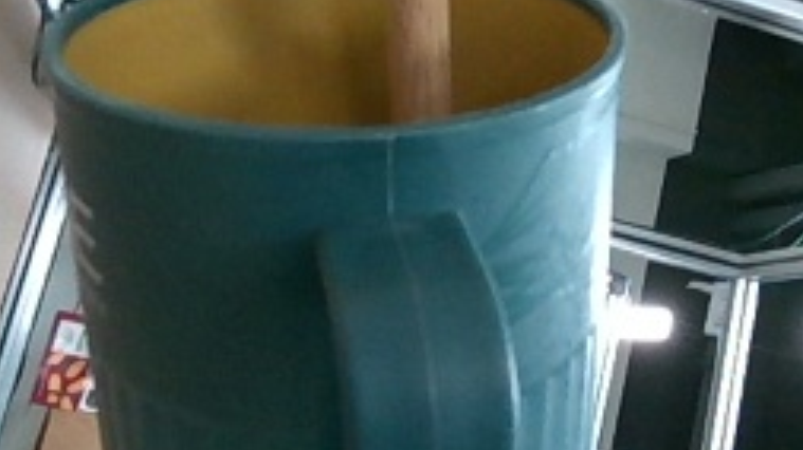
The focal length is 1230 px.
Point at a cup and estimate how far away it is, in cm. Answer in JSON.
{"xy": [334, 293], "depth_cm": 13.2}
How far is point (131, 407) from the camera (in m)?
0.16
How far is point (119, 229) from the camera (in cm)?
14.7
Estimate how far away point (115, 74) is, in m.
0.17
